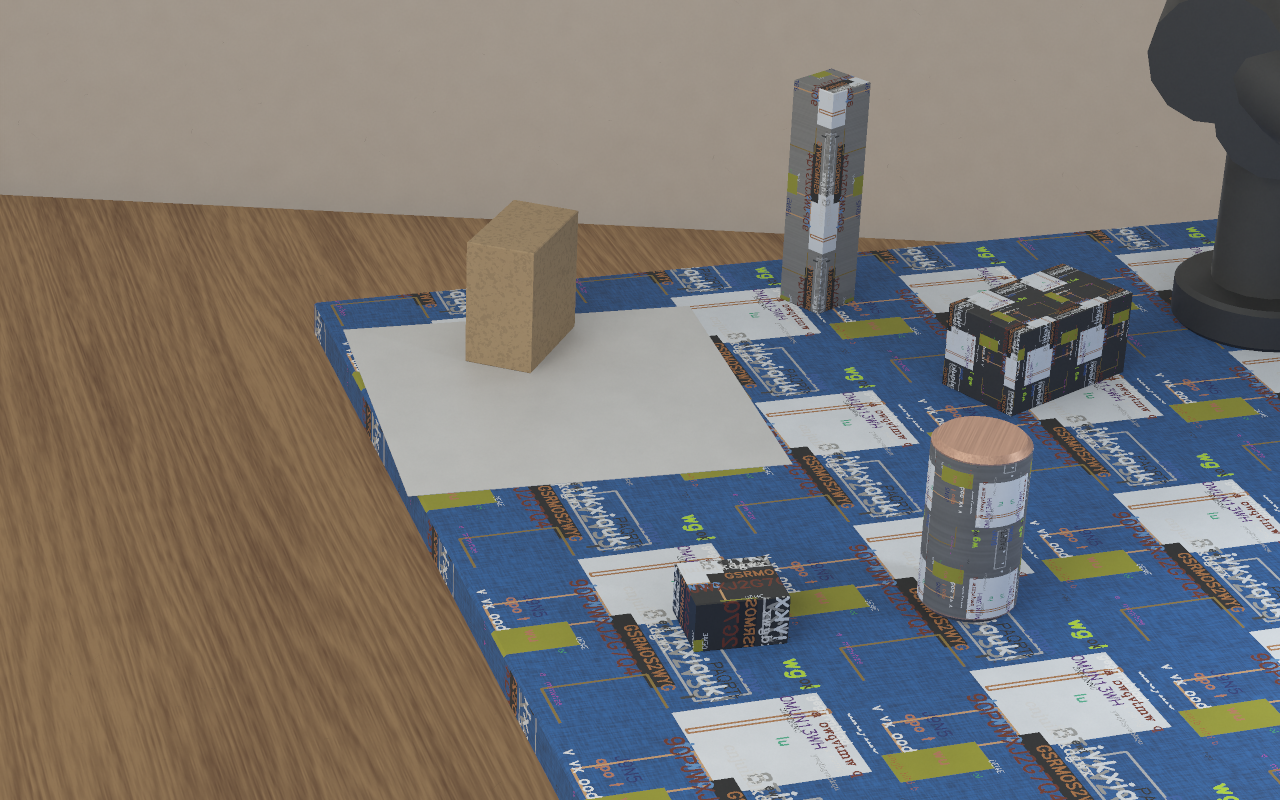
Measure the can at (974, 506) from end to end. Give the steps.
Real span ≈ 13.4 cm
Opposite edges: (962, 621), (985, 417)
Apparent span = √((985 − 962)² + (621 − 417)²) = 205 px
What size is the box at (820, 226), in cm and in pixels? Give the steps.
Real span ≈ 19.6 cm
Opposite edges: (814, 312), (833, 69)
Apparent span = √((833 − 814)² + (312 − 69)²) = 244 px
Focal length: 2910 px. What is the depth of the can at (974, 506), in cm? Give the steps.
Depth = focal length × real span / apparent span = 2910 × 13.4 / 205 = 190.2 cm
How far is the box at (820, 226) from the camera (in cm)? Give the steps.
Depth = focal length × real span / apparent span = 2910 × 19.6 / 244 = 233.8 cm
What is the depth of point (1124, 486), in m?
2.085
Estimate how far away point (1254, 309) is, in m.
2.292
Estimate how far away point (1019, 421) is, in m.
2.174
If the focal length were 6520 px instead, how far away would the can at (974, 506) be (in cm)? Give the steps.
Depth = focal length × real span / apparent span = 6520 × 13.4 / 205 = 426.2 cm
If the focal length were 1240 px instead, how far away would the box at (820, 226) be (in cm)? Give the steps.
Depth = focal length × real span / apparent span = 1240 × 19.6 / 244 = 99.6 cm
